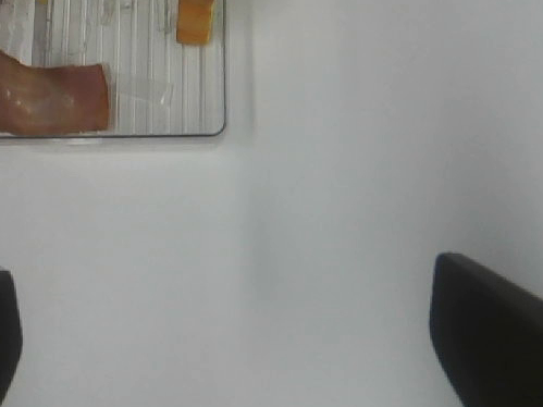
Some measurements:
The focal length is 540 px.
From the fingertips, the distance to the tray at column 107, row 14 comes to 27.6 centimetres.
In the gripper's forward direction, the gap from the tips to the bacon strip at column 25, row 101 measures 21.9 centimetres.
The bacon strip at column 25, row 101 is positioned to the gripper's left.
